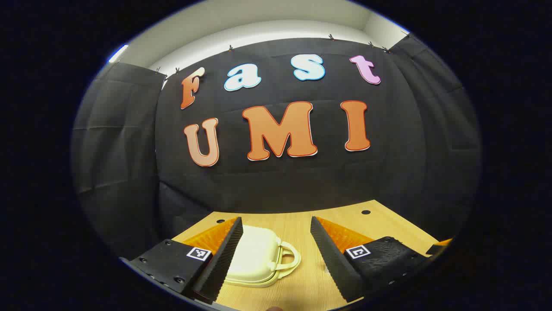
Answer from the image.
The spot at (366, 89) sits 25.0 in from the camera.
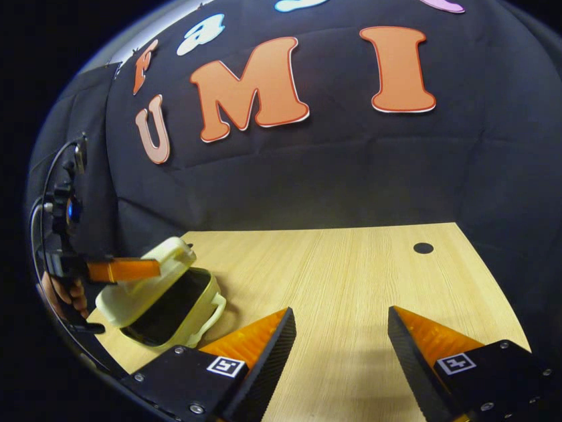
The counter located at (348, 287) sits 16.4 in from the camera.
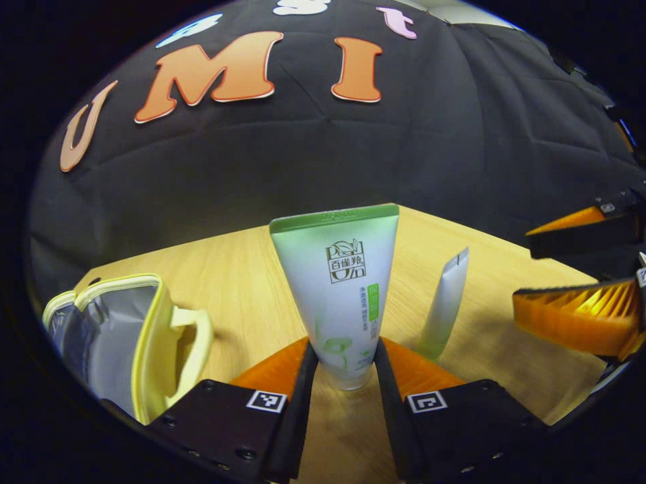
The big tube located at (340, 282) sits 3.1 in from the camera.
